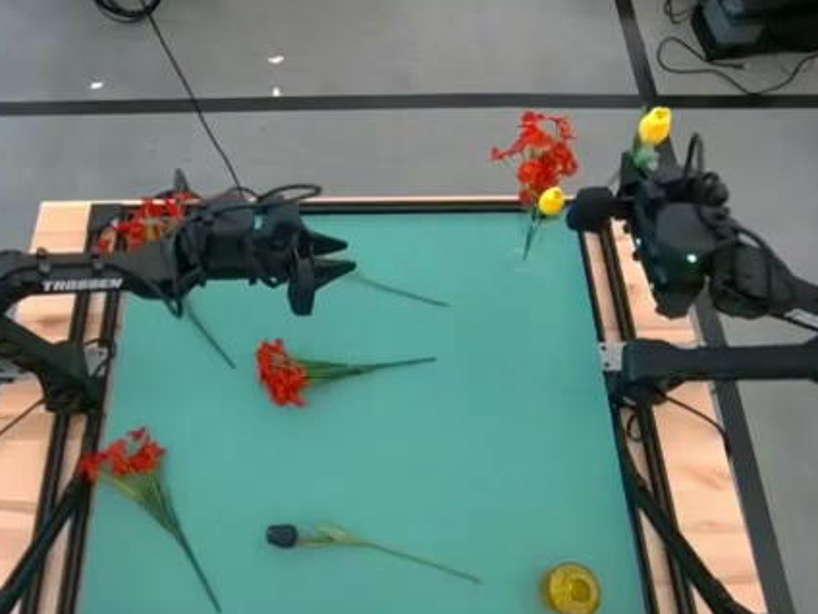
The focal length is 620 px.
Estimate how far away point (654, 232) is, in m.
0.701
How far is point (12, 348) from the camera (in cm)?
78.8
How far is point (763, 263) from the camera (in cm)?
66.7
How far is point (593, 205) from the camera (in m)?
0.725
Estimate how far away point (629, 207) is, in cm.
74.7
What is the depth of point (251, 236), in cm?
82.5
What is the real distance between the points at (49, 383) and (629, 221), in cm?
81.5
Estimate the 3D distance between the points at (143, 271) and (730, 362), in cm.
79.6
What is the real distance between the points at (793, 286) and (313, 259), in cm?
55.4
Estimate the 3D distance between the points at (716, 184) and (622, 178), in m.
0.105
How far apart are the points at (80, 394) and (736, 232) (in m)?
0.878
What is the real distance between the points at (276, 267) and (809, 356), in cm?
70.4
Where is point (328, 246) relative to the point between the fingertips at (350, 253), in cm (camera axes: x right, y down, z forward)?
-3.1, -1.2, 1.2
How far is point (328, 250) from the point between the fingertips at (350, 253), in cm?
3.6
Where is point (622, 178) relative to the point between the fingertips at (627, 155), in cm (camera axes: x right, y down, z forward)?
-1.3, 3.2, -1.2
